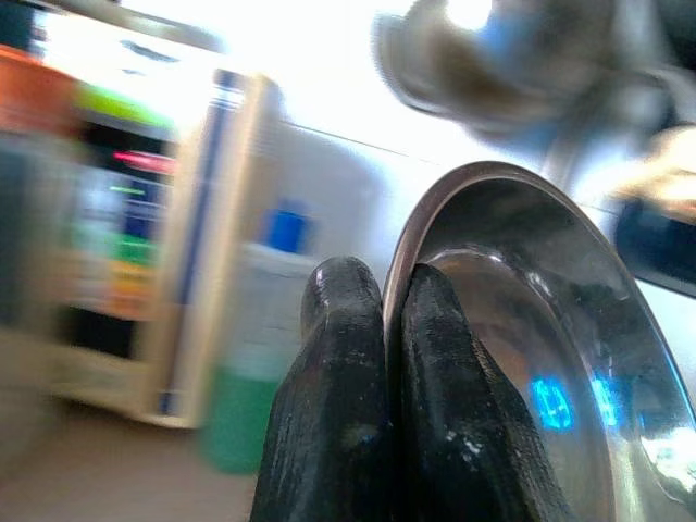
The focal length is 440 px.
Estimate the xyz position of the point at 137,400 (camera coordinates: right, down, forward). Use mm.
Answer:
(-158, 102, 325)

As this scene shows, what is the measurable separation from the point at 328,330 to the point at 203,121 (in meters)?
0.262

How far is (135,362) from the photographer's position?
0.320 m

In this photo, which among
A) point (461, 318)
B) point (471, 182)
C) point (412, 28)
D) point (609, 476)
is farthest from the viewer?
point (412, 28)

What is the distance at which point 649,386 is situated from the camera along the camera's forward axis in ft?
0.624

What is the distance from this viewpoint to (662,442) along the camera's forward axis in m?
0.181

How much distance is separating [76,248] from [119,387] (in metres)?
0.105

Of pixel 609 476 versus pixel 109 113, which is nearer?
pixel 609 476

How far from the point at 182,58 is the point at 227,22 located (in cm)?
20.6

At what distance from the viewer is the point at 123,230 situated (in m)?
0.304

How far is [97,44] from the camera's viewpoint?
0.287 metres

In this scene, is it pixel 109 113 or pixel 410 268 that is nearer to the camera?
pixel 410 268

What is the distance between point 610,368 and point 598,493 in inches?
2.14

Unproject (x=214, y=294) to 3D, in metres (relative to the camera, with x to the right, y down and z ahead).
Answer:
(-0.096, 0.022, 0.312)

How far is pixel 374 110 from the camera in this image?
466 millimetres

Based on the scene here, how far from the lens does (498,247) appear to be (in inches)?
7.24

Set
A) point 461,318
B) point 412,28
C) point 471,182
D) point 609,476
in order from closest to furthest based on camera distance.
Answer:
point 461,318
point 471,182
point 609,476
point 412,28

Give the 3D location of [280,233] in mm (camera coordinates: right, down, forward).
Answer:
(-50, -21, 314)

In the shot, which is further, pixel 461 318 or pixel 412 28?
pixel 412 28

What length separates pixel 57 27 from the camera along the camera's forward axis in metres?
0.289

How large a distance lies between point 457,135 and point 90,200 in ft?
1.143

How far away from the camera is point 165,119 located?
29.2 cm

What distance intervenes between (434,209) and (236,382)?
0.252 m
